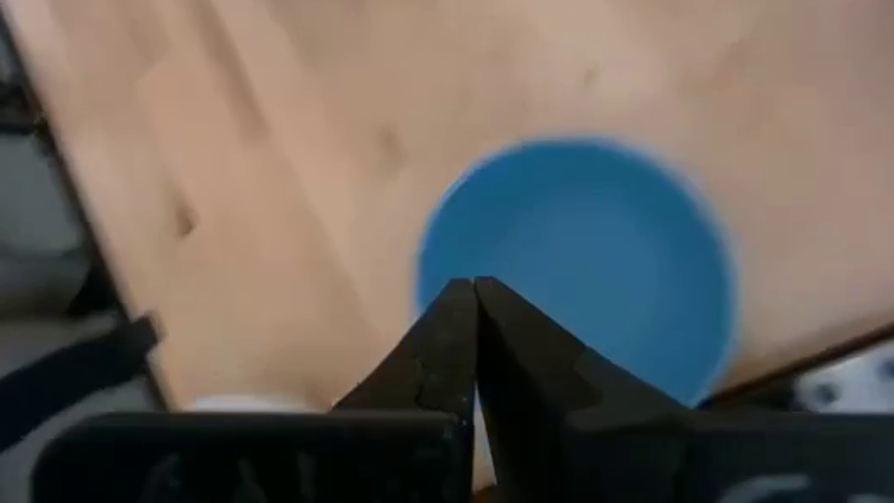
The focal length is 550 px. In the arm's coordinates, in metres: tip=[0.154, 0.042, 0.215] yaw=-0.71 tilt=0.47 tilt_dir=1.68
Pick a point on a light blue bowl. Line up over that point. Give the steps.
Light blue bowl: at (569, 219)
Where the gripper would land: (566, 221)
Gap right in the image ≈ 0.002 m
Gap up in the image ≈ 0.002 m
Image right, in the arm's axes = (cos(yaw), sin(yaw)) = (cos(-0.71), sin(-0.71)) = (0.758, -0.652)
Image up, in the arm's axes = (-sin(yaw), cos(yaw)) = (0.652, 0.758)
Move = gap right * image right + gap up * image up = 0.002 * (0.758, -0.652) + 0.002 * (0.652, 0.758) = (0.003, 0.000) m
New position = tip + move = (0.154, 0.042) + (0.003, 0.000) = (0.157, 0.042) m
Length of the move = sqrt(0.003^2 + 0.000^2) = 0.003 m
Lined up to begin with (within 0.02 m)? 0.003 < 0.02, so yes
